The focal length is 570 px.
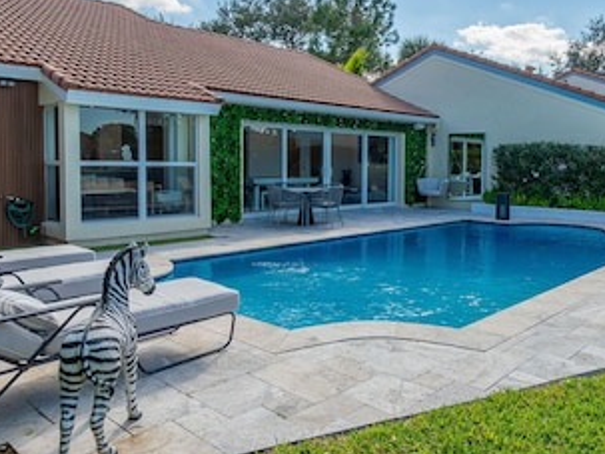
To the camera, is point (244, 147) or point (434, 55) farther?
point (434, 55)

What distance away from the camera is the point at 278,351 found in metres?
5.60

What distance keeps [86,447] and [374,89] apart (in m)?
19.5

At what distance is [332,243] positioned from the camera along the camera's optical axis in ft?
43.4

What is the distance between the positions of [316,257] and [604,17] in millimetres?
39449

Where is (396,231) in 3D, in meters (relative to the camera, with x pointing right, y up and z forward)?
(2.50, -0.08, 14.48)

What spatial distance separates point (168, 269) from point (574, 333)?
6411 mm

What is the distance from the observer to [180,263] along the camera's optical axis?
424 inches

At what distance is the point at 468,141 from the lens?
19696 millimetres

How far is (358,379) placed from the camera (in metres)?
4.85

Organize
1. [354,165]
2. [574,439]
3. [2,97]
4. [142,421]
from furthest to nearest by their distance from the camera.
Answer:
[354,165] → [2,97] → [142,421] → [574,439]

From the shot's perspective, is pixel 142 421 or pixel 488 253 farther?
pixel 488 253

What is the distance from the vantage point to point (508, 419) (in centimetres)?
391

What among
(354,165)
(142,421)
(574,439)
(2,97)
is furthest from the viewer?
(354,165)

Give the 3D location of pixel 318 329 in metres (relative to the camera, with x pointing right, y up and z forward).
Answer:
(0.22, -1.07, 6.16)

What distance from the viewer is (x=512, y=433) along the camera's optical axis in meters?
3.72

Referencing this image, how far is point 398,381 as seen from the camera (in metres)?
4.77

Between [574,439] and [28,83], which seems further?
[28,83]

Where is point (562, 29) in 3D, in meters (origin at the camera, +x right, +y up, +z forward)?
(20.46, 15.57, 41.09)

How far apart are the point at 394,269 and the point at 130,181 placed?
5.75 m

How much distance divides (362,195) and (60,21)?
9729mm

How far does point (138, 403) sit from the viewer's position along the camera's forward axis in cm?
473

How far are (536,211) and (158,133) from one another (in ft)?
36.4
